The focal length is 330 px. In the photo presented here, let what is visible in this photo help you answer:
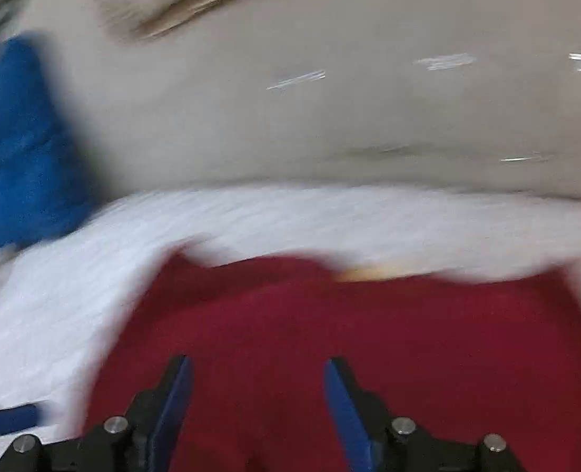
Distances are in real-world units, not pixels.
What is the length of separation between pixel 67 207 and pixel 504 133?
0.66 meters

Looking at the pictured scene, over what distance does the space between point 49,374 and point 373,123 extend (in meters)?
0.45

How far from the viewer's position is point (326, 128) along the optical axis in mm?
336

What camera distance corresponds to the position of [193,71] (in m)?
0.36

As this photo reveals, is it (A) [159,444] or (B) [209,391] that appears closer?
(A) [159,444]

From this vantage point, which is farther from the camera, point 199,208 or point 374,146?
point 199,208

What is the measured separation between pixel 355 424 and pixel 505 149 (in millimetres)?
313

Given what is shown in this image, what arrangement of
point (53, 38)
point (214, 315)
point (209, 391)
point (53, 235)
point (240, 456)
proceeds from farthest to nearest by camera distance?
point (53, 235) > point (53, 38) > point (214, 315) > point (209, 391) > point (240, 456)

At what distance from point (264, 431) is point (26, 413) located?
0.16 meters

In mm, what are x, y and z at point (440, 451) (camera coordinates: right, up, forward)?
(42, -54, 64)

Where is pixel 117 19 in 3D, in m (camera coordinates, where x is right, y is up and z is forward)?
(-0.224, 0.315, 0.327)

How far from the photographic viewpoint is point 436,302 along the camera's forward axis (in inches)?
7.87

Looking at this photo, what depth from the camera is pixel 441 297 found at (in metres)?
0.20

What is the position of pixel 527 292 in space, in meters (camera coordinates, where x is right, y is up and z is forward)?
(0.163, -0.031, 0.174)

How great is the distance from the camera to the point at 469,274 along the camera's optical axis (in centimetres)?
23.0

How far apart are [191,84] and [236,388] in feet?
1.18

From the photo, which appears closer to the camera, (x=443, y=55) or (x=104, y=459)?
(x=104, y=459)

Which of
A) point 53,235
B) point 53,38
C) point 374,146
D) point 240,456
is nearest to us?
point 240,456

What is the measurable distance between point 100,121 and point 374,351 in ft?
1.80

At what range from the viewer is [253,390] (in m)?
0.17

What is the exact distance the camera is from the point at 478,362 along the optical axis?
0.15 metres

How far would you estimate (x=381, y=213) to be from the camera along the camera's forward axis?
1.020ft

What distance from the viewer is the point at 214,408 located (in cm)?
16.9
